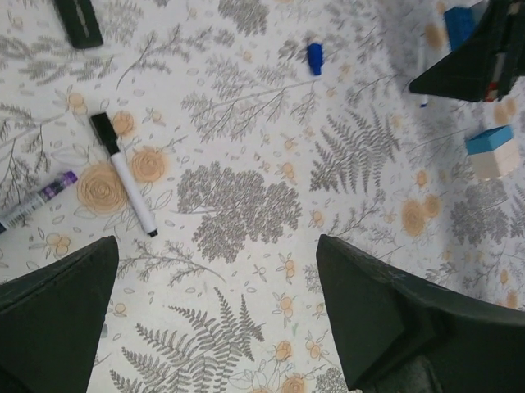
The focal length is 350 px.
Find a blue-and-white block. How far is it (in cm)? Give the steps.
Position in the image: (492, 146)
Edge pixels: (471, 161), (517, 145)
Size in pixels = sqrt((517 - 471)^2 + (161 - 145)^2) = 49 px
Real size: about 7.0 cm
Distance from the camera = focal length * real size / size in pixels = 350 * 7.0 / 49 = 50.0 cm
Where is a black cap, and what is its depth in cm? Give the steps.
Position in the image: (101, 122)
Edge pixels: (97, 114), (115, 153)
Size in pixels = sqrt((115 - 97)^2 + (153 - 114)^2) = 43 px
Real size: about 3.2 cm
Distance from the camera = focal length * real size / size in pixels = 350 * 3.2 / 43 = 26.0 cm
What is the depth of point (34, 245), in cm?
25.0
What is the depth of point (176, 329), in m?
0.290
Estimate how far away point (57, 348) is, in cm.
9.5
